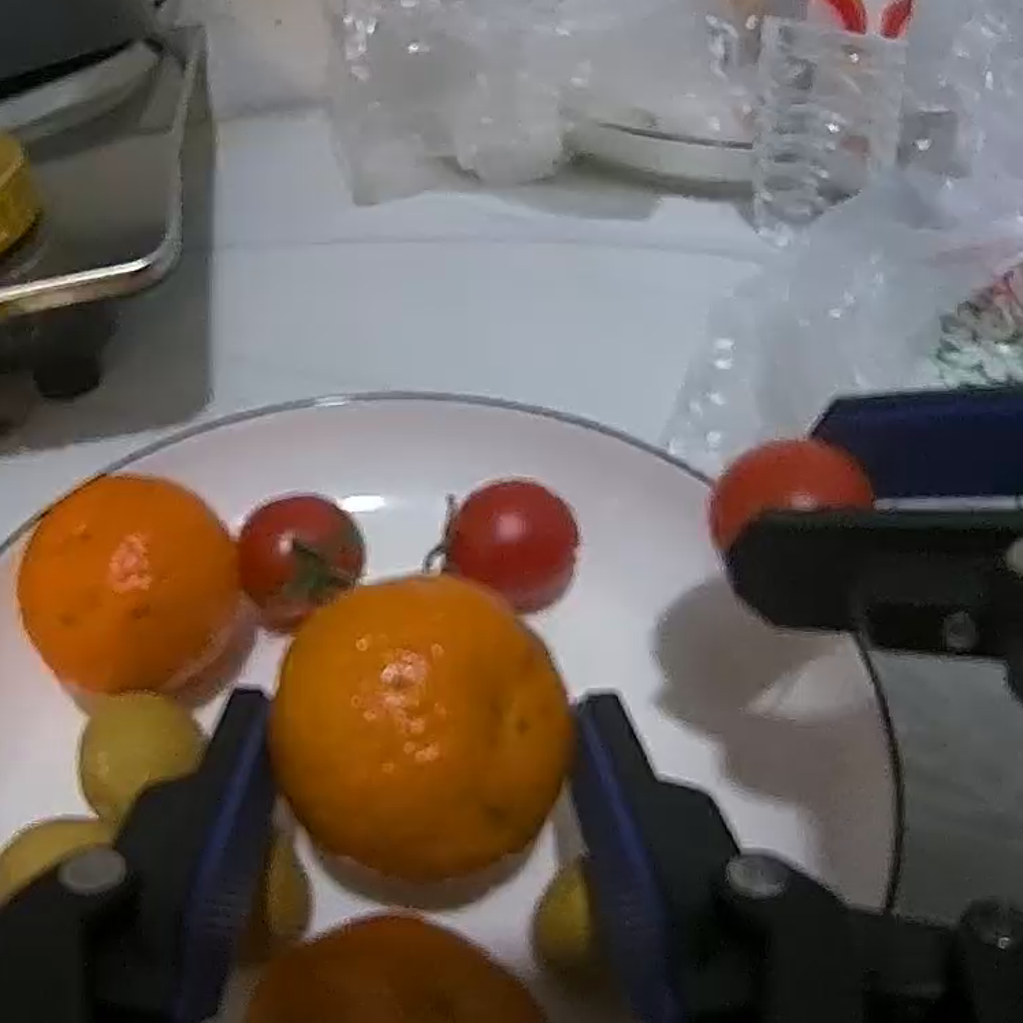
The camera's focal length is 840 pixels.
I'm about to grab the orange. How wide is it? Tell me briefly. Best guess: 40 millimetres.
Which of the white plate and the orange is at the front, depth-wise? Tell me briefly. The orange, it seems.
